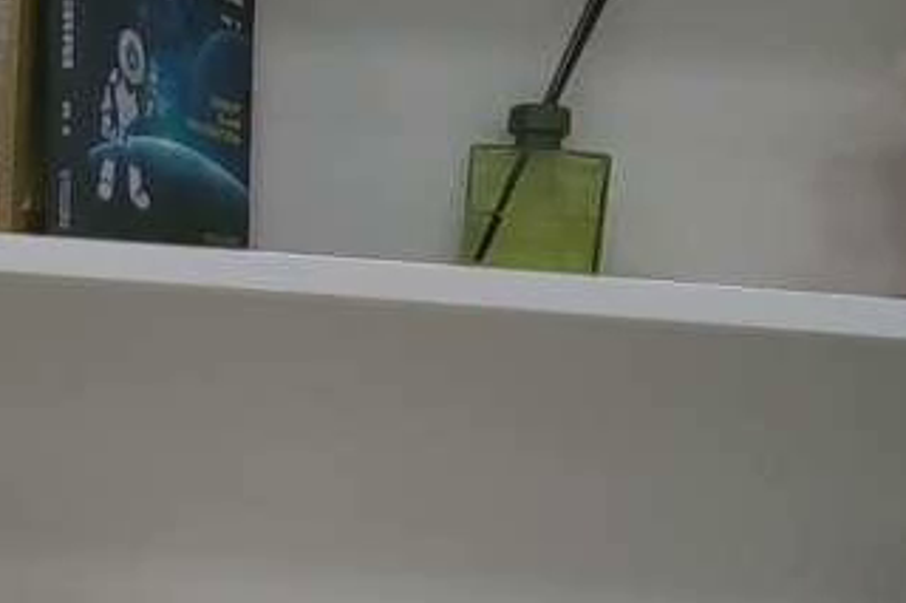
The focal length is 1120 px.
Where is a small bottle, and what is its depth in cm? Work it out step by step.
Pixel: (547, 225)
Edges: (465, 181), (606, 191)
Apparent size = √((606 − 465)² + (191 − 181)²) = 141 px
Actual size ≈ 8.8 cm
Depth = focal length × actual size / apparent size = 1120 × 8.8 / 141 = 69.9 cm
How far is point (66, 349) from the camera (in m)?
0.769
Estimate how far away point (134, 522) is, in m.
0.781
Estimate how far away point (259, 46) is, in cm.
73.6
